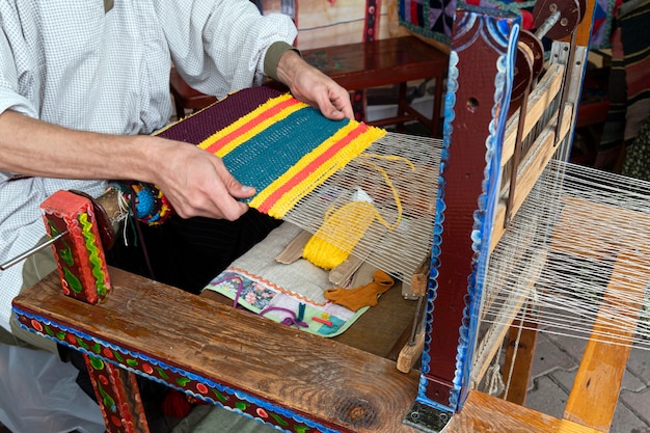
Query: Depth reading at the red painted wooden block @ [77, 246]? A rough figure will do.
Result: Close to 1.4 m.
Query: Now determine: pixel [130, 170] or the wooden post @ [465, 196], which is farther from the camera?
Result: Pixel [130, 170] is the farther one.
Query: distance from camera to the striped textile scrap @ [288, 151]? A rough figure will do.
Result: The striped textile scrap @ [288, 151] sits about 1.7 m away.
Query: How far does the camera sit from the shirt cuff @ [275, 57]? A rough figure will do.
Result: Approximately 2.0 m.
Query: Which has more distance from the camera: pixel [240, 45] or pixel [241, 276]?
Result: My answer is pixel [240, 45].
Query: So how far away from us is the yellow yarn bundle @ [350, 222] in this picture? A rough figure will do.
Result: About 1.6 m.
